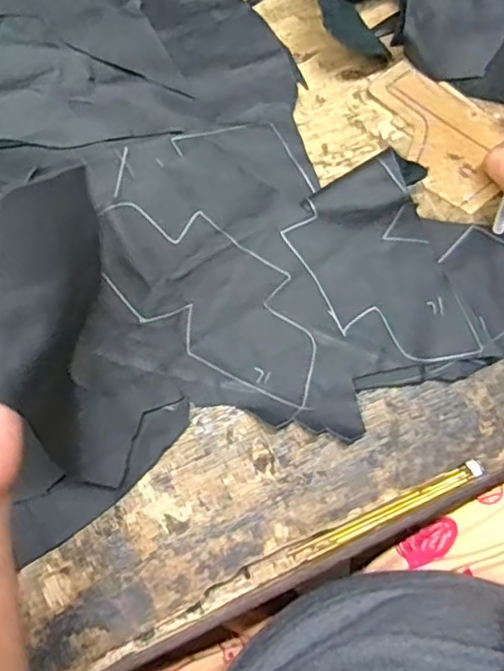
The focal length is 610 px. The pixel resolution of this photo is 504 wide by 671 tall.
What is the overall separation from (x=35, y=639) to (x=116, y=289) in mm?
226

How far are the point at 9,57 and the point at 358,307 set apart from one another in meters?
0.297

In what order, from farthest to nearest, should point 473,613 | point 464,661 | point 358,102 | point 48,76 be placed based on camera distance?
point 358,102 > point 48,76 > point 473,613 > point 464,661

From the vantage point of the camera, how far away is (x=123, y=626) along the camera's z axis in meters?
0.377

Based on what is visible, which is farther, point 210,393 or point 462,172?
point 462,172

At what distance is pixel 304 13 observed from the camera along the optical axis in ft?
1.608

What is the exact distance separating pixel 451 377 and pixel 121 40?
0.336 m

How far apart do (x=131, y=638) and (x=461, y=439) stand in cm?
24.8

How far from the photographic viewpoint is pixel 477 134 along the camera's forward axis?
0.464 meters

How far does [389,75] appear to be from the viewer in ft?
1.557

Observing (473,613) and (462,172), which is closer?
(473,613)

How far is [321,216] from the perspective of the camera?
16.89 inches

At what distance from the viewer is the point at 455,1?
1.498ft

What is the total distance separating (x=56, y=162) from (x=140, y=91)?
9.1cm

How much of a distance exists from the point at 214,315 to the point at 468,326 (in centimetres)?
17.4

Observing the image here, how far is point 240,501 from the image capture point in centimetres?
39.9

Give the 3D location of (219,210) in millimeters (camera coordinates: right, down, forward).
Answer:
(-23, -90, 437)

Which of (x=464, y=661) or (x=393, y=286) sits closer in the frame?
(x=464, y=661)

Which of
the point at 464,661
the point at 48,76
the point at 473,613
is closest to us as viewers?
the point at 464,661

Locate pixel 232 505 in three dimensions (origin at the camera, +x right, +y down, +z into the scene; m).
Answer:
(-0.013, 0.111, 0.397)

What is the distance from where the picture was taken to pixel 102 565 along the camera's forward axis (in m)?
0.384

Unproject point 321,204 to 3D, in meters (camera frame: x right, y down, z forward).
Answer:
(0.049, -0.091, 0.428)

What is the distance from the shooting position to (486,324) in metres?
0.433
